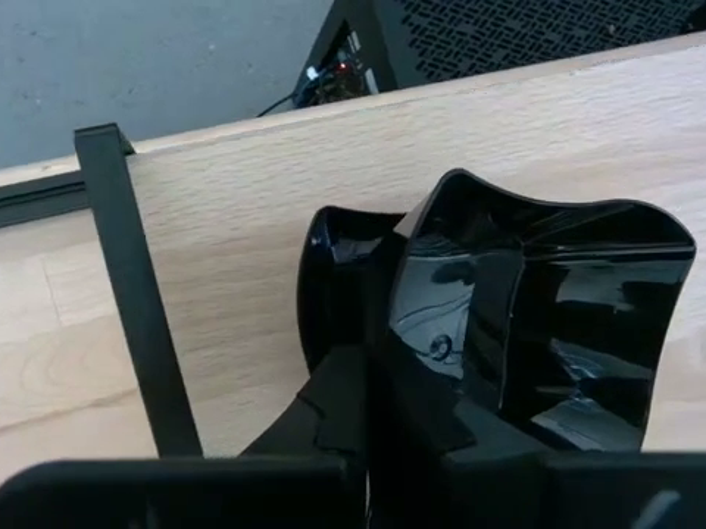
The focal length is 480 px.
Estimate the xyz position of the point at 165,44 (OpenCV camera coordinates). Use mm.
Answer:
(-452, -530, 1114)

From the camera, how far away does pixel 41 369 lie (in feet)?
0.85

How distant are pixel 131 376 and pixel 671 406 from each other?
0.26m

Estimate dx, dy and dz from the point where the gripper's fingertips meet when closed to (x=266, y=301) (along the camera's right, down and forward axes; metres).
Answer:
(-0.027, -0.009, 0.033)

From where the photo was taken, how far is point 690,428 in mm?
183

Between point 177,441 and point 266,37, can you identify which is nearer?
point 177,441

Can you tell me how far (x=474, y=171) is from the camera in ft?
0.52

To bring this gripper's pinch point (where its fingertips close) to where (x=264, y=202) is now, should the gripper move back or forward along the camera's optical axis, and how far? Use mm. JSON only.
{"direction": "forward", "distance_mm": 30}

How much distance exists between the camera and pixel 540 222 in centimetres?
14.8

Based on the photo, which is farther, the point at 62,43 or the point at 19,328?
the point at 62,43

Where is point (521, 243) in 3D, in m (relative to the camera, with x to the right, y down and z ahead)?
(0.051, -0.006, 0.150)

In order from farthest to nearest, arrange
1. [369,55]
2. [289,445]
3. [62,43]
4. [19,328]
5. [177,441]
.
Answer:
[62,43], [369,55], [19,328], [177,441], [289,445]

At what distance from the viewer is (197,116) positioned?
113.6 cm

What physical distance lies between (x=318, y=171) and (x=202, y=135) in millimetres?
36

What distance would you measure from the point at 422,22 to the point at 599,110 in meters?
0.53

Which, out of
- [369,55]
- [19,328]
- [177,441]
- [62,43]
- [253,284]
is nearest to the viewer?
[177,441]

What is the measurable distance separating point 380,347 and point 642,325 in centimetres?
9.4

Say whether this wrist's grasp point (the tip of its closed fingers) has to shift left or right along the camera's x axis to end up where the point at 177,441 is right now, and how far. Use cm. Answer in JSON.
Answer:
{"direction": "left", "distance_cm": 4.7}

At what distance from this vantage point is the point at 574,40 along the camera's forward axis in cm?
69.4

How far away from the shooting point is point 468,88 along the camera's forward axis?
159mm

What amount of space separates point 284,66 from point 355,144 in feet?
3.76

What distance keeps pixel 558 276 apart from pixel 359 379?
3.67 inches

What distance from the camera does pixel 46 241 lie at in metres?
0.26

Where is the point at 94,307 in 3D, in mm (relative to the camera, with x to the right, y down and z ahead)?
(-152, 26, 268)

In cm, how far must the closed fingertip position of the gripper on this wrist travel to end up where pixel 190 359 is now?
5.6

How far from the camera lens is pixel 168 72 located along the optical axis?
1117 mm

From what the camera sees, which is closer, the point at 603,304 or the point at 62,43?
the point at 603,304
